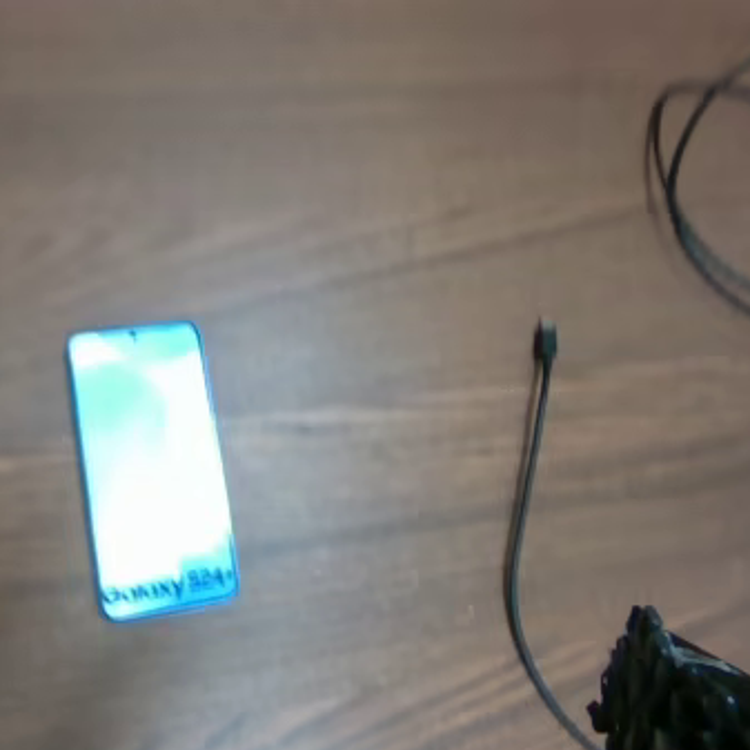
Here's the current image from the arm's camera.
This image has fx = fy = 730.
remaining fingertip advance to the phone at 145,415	11.4 in.
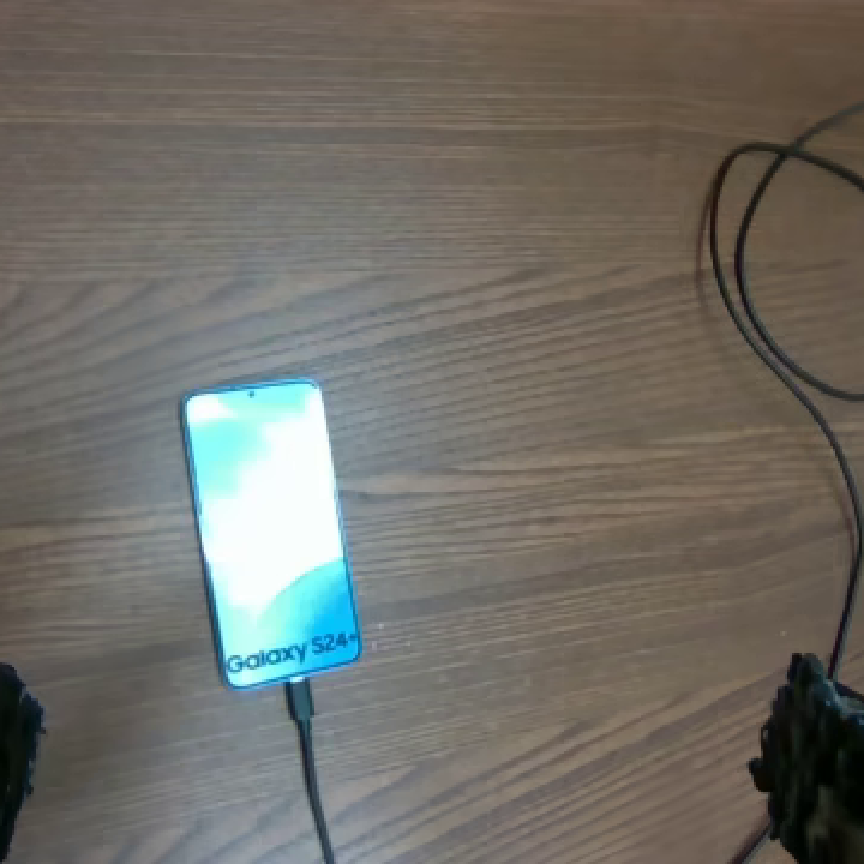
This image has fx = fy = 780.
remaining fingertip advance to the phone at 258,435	12.2 in.
